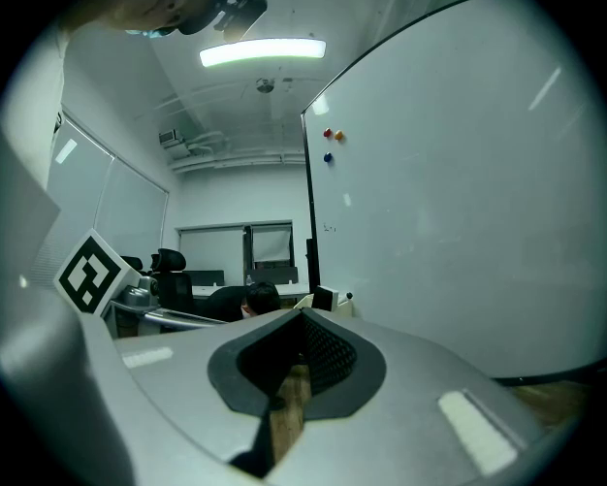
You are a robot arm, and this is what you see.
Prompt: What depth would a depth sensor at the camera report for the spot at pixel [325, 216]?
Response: 0.42m

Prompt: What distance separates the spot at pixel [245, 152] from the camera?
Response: 2.05m

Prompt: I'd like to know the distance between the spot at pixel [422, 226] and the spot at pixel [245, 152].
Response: 2.58m

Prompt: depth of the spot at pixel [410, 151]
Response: 0.22m

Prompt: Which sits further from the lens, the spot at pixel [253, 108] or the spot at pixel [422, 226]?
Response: the spot at pixel [253, 108]

